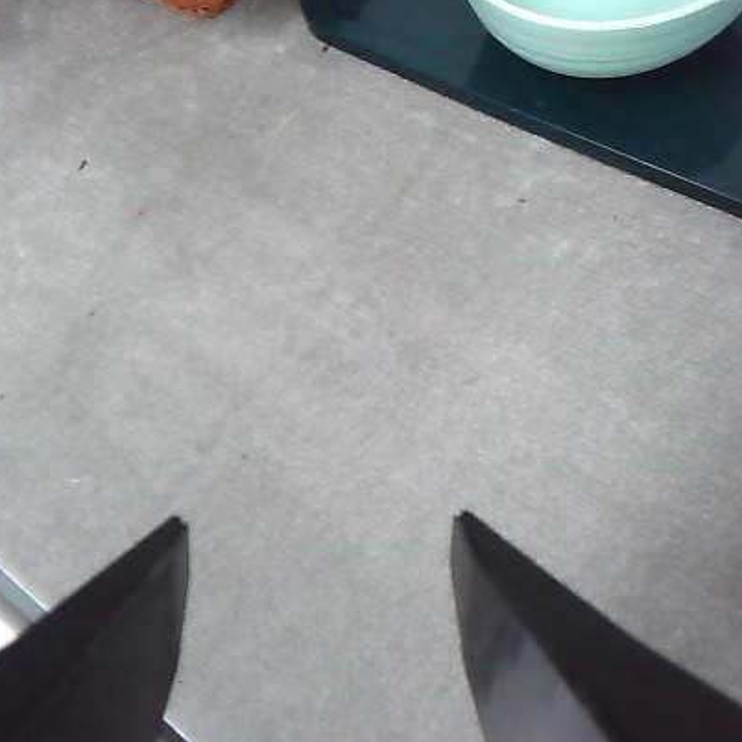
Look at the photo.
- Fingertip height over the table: 165mm
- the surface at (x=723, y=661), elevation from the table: 0mm
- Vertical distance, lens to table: 286mm
